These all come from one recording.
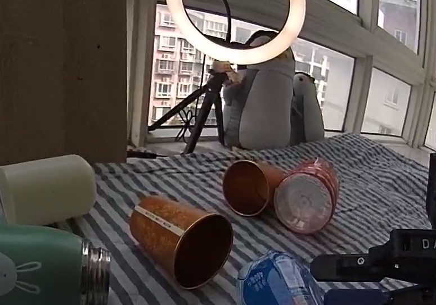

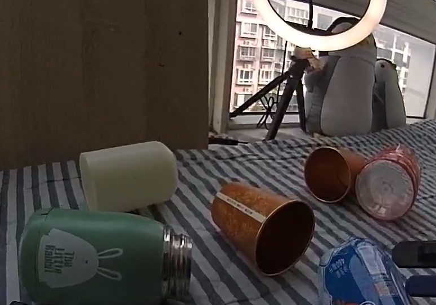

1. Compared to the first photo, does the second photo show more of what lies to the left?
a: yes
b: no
a
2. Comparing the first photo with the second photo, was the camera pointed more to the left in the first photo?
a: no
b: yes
a
